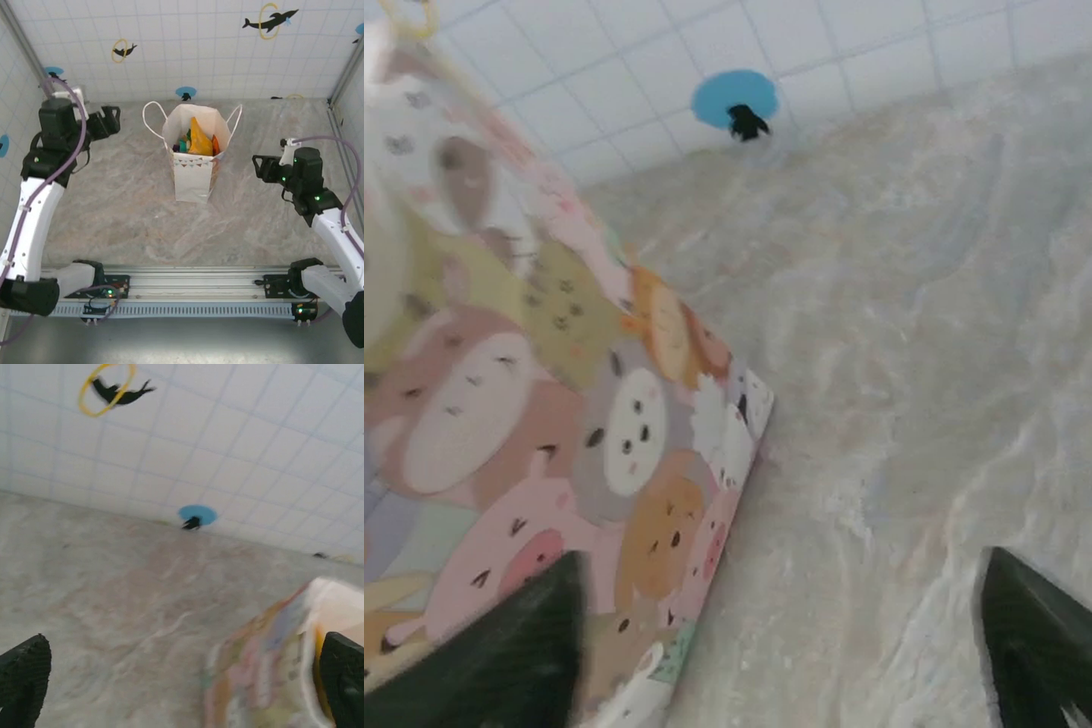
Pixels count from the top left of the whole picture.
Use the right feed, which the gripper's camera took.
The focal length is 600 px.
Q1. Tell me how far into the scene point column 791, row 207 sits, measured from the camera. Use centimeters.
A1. 48.1 centimeters

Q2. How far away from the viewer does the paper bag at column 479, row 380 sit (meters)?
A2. 0.169 meters

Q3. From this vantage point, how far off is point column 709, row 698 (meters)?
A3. 0.298 meters

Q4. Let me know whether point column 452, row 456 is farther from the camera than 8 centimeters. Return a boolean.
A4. true

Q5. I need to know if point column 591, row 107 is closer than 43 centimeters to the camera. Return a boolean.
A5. false

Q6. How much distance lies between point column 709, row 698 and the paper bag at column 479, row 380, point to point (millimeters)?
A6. 217 millimeters

